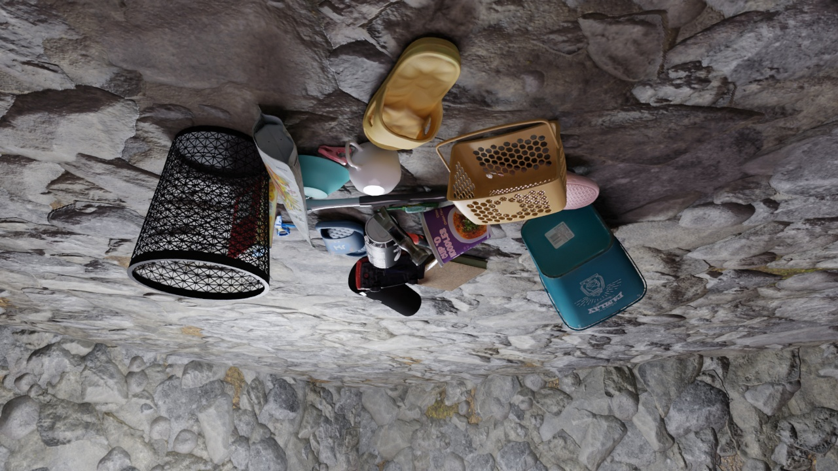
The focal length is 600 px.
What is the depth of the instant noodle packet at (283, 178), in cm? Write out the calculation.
Edge pixels: (255, 122), (312, 245)
Physical span across the view ≈ 23.0 cm
Span in pixels = √((312 - 255)² + (245 - 122)²) = 136 px
Depth = focal length · physical span / span in pixels = 600 · 23.0 / 136 = 101.5 cm
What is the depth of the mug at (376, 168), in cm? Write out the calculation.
Edge pixels: (348, 169), (401, 169)
Physical span across the view ≈ 9.1 cm
Span in pixels = 401 - 348 = 53 px
Depth = focal length · physical span / span in pixels = 600 · 9.1 / 53 = 103.0 cm
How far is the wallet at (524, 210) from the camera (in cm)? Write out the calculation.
Edge pixels: (502, 214), (543, 207)
Physical span across the view ≈ 8.5 cm
Span in pixels = √((543 - 502)² + (214 - 207)²) = 42 px
Depth = focal length · physical span / span in pixels = 600 · 8.5 / 42 = 121.4 cm
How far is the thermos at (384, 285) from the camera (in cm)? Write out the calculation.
Edge pixels: (348, 278), (419, 278)
Physical span across the view ≈ 18.7 cm
Span in pixels = 419 - 348 = 71 px
Depth = focal length · physical span / span in pixels = 600 · 18.7 / 71 = 158.0 cm
